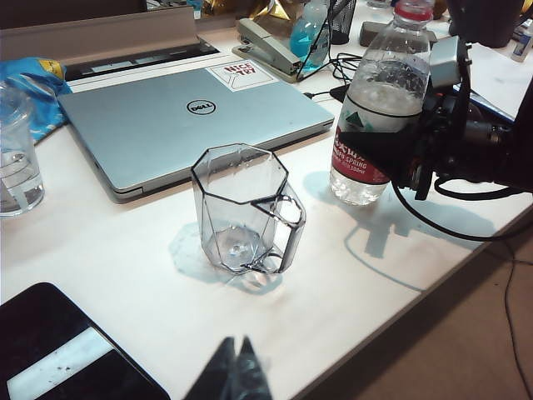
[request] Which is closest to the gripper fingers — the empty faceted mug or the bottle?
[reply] The empty faceted mug
